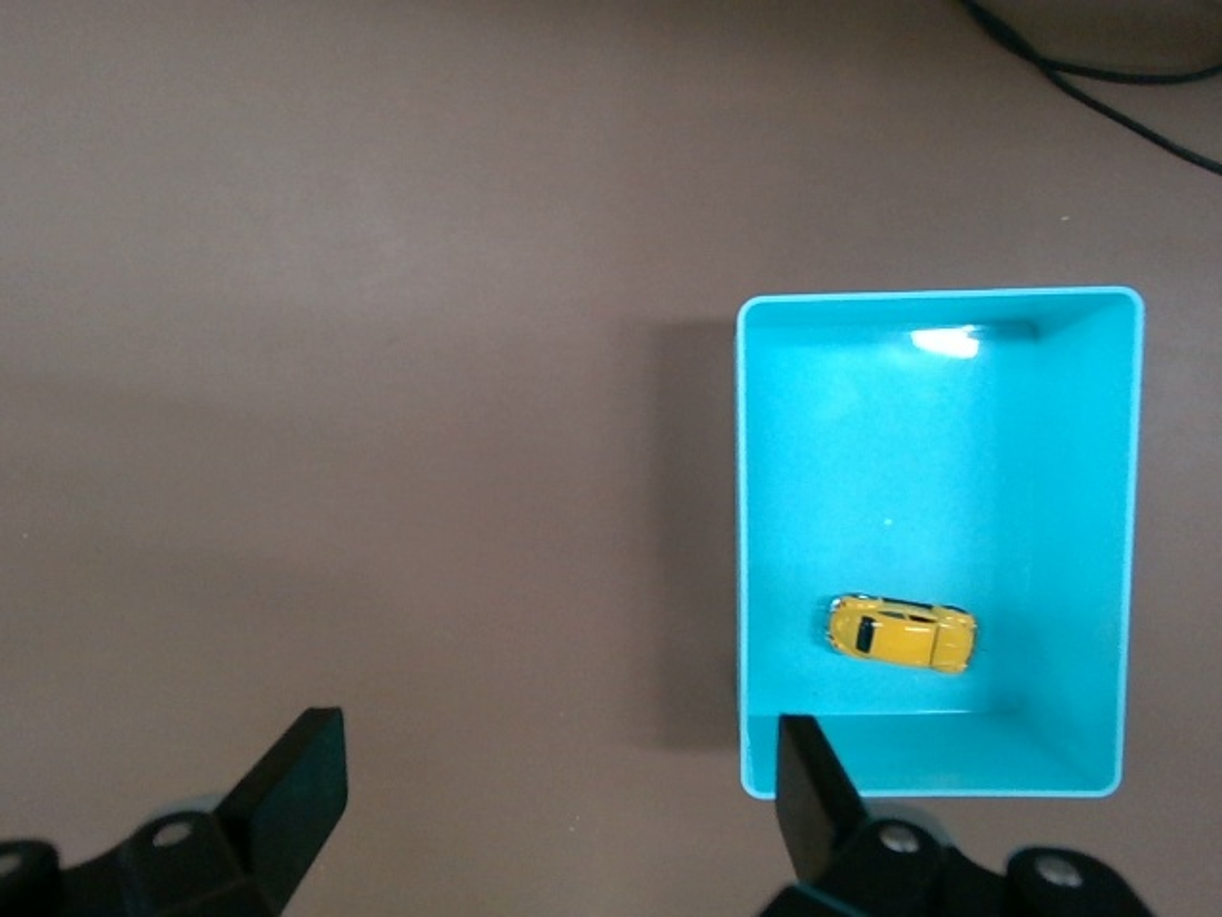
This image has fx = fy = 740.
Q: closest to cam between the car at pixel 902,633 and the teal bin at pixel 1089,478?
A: the teal bin
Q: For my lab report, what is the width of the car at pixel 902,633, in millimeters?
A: around 45mm
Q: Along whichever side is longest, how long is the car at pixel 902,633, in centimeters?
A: around 10.2cm
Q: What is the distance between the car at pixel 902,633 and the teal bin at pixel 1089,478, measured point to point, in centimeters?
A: around 15.9cm
